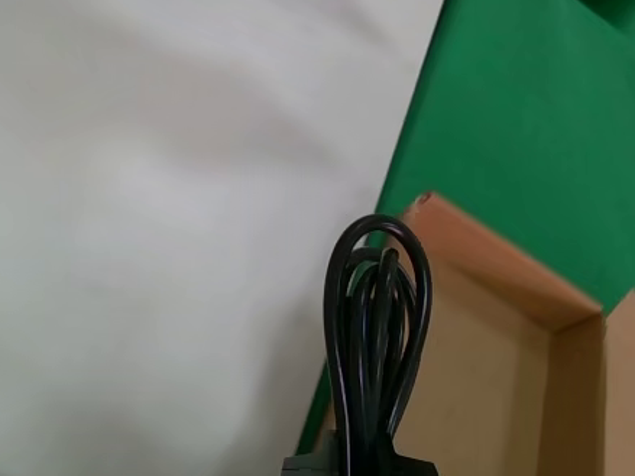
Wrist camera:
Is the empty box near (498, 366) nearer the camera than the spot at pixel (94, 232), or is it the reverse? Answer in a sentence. The spot at pixel (94, 232) is nearer the lens.
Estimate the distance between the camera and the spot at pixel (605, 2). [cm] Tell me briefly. Roughly 120.0 cm from the viewpoint.
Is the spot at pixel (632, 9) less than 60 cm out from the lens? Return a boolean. False
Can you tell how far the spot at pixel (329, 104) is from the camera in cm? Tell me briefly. Estimated at 47.1 cm.
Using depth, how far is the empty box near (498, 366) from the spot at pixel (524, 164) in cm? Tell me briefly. Around 22.9 cm, point to point.
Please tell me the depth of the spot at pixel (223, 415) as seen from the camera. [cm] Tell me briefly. Looks like 31.9 cm.
